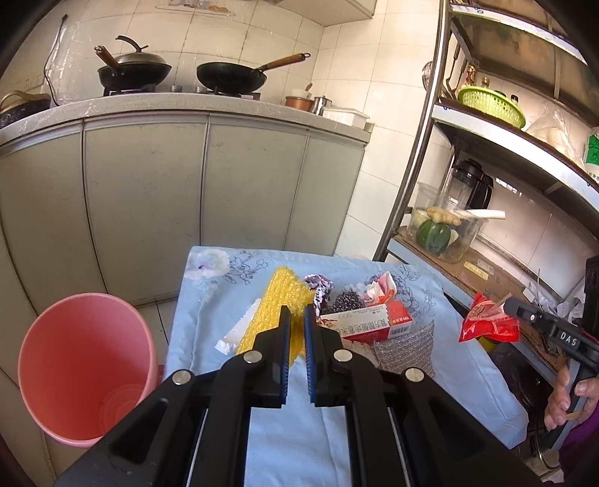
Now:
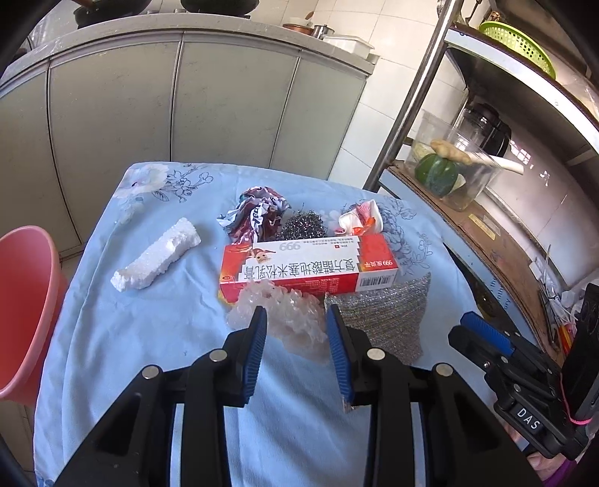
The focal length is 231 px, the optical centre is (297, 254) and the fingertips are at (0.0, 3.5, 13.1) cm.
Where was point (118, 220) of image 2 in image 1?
[202, 300]
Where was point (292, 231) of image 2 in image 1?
[341, 304]
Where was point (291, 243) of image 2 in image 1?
[345, 314]
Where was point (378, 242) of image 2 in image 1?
[398, 306]
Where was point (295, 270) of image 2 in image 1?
[352, 330]
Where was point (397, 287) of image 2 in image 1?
[413, 332]
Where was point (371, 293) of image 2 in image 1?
[397, 338]
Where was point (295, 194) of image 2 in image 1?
[330, 273]
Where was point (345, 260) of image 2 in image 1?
[380, 320]
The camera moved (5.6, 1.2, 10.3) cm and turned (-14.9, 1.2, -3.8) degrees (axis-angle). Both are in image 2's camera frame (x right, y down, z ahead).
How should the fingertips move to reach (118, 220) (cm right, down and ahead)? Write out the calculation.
In image 1: (202, 300)
Lens distortion: too large to triangulate
Estimated depth ≈ 19.4 cm
Right of the camera ≈ -19.5 cm
Down from the camera ≈ -3.7 cm
From the fingertips = (right, down, depth) − fingertips = (-19.5, -3.7, 19.4) − (0.0, 3.5, 13.1) = (-19.5, -7.2, 6.3) cm
Would the fingertips close on that exact spot? no
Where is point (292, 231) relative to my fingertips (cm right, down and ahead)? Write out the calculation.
In image 1: (341, 304)
Lens distortion: small
With the camera's turn undone = (341, 304) rotated by (14.9, -1.2, 3.8) degrees = (334, 246)
Shift in x = 334 − 292 = 42 px
Pixels from centre = 334 − 297 = 37 px
Depth = (focal length × move right − pixels from centre × move ahead) / shift = (231 × 5.6 − 37 × 10.3) / 42 = (1293.6 − 381.1) / 42 = 912.5 / 42 = 21.7 cm
Right of the camera = (x − centre x) × depth / focal length = (292 − 297) × 21.7 / 231 = -0.5 cm
Down from the camera = (y − centre y) × depth / focal length = (231 − 254) × 21.7 / 231 = -2.2 cm
From the fingertips = (right, down, depth) − fingertips = (-0.5, -2.2, 21.7) − (0.0, 3.5, 13.1) = (-0.5, -5.7, 8.6) cm
Would the fingertips close on that exact spot? no
